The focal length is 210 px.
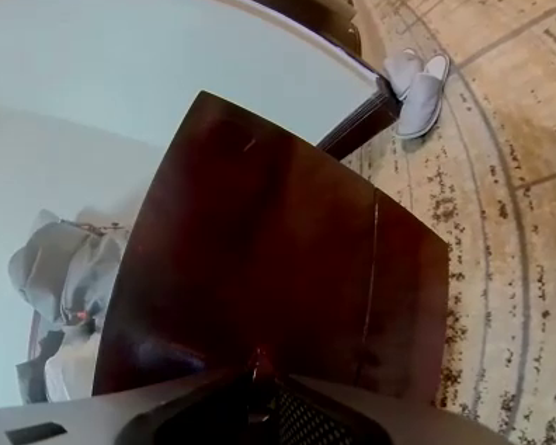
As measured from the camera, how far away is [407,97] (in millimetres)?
464

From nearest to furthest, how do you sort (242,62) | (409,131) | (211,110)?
(211,110)
(409,131)
(242,62)

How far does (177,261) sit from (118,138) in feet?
3.386

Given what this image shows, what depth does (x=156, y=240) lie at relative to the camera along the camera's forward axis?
0.108m

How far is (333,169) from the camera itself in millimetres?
154

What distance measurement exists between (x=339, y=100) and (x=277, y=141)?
0.557 metres

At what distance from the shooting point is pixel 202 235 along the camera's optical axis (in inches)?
4.61

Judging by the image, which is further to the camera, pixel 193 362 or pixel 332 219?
pixel 332 219

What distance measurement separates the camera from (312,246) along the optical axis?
0.442 ft

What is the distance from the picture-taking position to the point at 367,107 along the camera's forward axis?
56.7 centimetres

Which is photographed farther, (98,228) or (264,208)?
(98,228)

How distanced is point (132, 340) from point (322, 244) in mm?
129

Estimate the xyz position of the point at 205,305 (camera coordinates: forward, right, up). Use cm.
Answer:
(10.8, -4.1, -4.6)

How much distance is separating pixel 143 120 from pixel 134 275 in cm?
90.5

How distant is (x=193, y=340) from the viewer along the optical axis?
0.331 ft

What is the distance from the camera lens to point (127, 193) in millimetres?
754

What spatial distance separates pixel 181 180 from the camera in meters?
0.120

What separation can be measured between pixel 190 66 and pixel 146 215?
0.654 meters

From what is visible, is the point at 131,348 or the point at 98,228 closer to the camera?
the point at 131,348

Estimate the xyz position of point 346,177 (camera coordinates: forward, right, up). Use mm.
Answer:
(155, 50, 34)

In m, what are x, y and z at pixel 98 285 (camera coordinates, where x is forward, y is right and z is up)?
(0.369, -0.402, -0.128)

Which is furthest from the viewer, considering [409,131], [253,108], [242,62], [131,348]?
[253,108]

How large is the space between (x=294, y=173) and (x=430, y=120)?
19.12 inches
